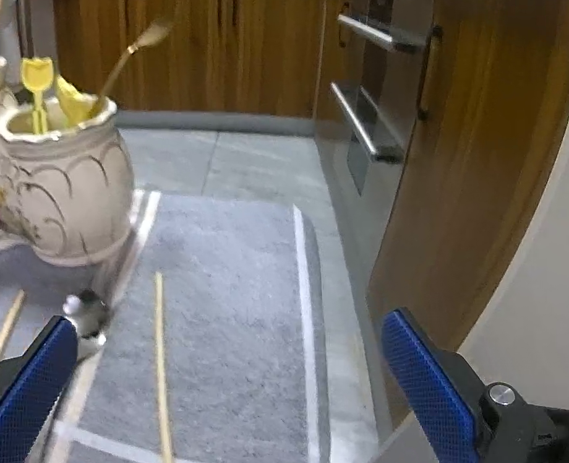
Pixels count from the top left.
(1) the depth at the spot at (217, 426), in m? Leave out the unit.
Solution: 0.160
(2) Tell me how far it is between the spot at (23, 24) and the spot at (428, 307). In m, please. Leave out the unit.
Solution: 1.040
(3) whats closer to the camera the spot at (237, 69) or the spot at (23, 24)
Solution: spot at (23, 24)
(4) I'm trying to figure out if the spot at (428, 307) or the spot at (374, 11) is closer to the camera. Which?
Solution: spot at (428, 307)
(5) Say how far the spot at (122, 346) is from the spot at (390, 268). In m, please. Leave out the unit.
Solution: 0.581
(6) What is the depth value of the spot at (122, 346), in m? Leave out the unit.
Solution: 0.189
